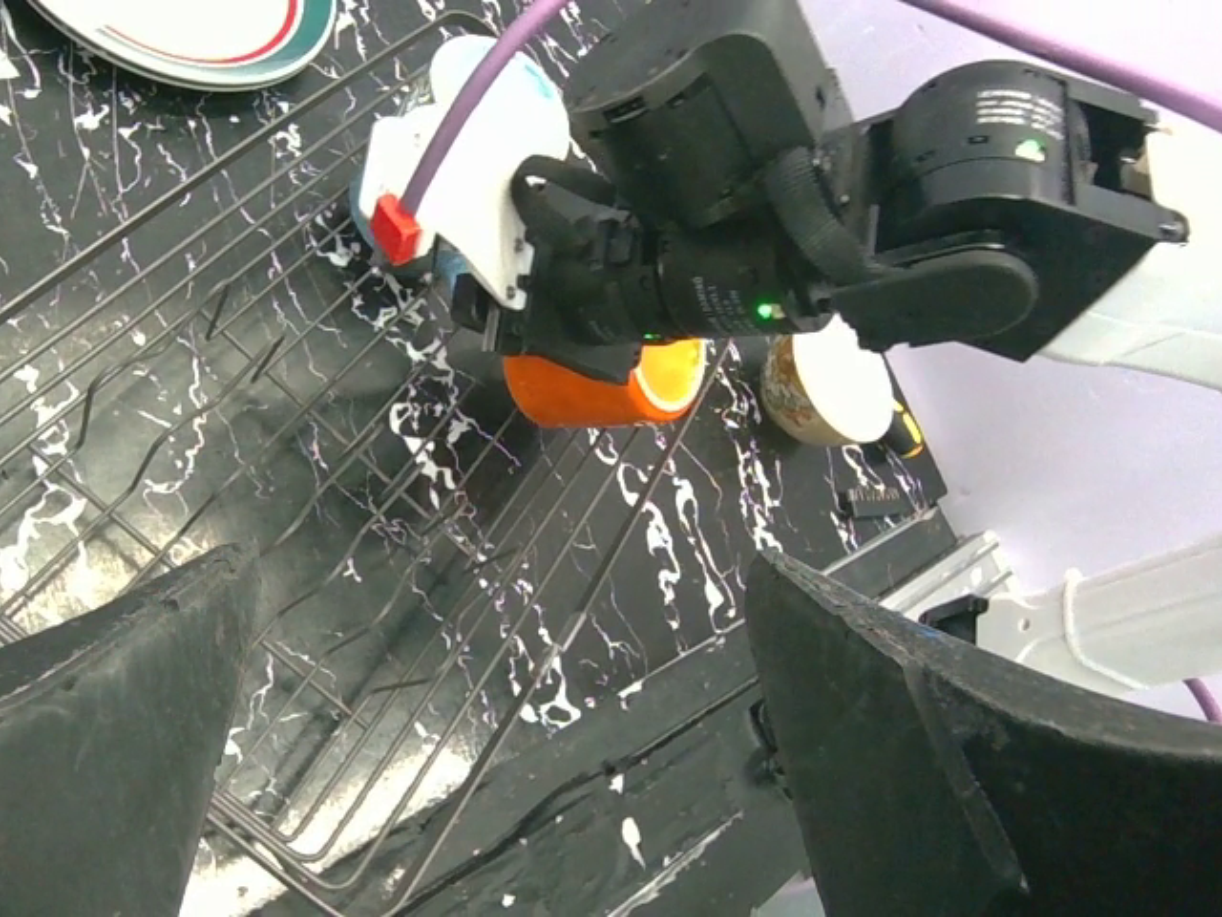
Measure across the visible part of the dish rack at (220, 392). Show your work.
Physical size ≈ 35.9 cm
Edge pixels: (123, 224), (504, 757)
Size in the image = √((504 - 123)² + (757 - 224)²) = 655 px
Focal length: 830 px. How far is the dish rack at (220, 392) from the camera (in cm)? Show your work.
Distance = focal length · physical size / size in the image = 830 · 35.9 / 655 = 45.5 cm
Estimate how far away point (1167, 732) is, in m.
0.068
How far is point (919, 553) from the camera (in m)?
0.745
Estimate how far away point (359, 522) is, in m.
0.462
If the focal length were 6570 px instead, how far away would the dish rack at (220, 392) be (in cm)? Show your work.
Distance = focal length · physical size / size in the image = 6570 · 35.9 / 655 = 360.1 cm
